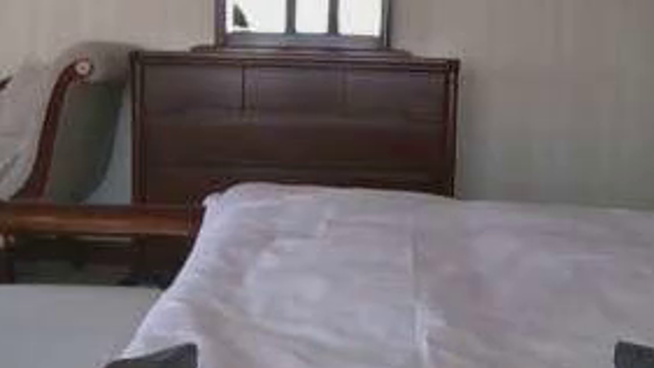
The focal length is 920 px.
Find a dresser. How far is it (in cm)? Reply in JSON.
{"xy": [222, 117], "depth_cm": 321.4}
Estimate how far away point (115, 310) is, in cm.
155.0
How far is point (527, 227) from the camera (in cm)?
143.4
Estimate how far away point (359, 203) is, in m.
1.585
